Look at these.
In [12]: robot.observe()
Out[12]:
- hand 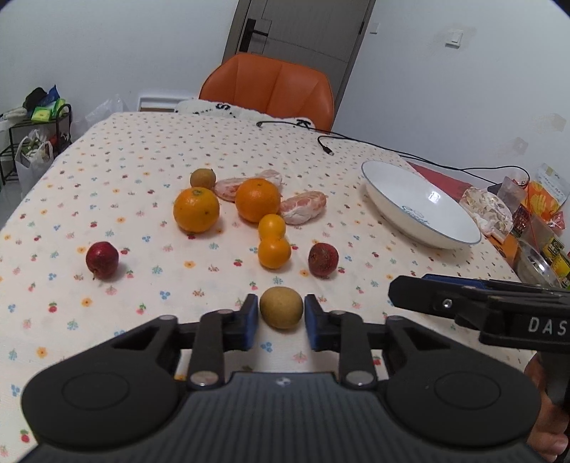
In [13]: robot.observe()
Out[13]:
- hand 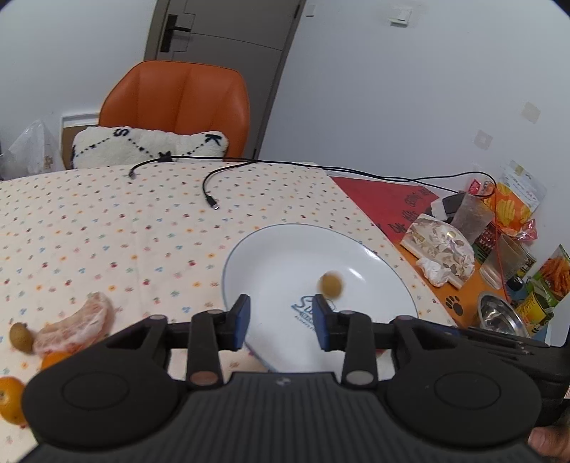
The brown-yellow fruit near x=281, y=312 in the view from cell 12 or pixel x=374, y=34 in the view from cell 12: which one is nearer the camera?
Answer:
brown-yellow fruit near x=281, y=312 in the view from cell 12
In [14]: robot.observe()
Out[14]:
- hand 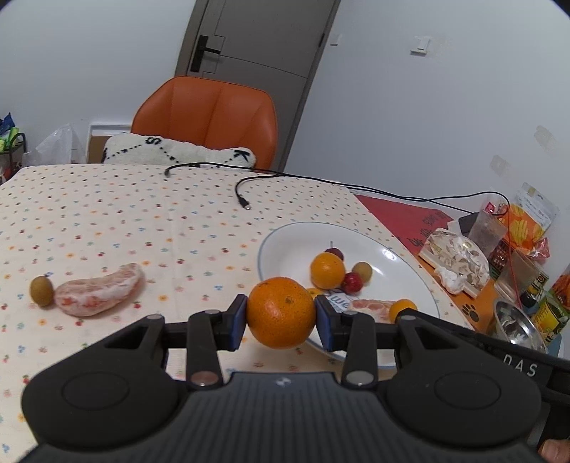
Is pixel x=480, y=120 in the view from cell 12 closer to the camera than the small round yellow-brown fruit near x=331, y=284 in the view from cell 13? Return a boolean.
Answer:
False
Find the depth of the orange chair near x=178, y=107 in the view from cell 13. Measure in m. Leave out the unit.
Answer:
0.701
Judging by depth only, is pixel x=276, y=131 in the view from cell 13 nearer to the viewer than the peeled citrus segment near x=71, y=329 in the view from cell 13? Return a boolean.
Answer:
False
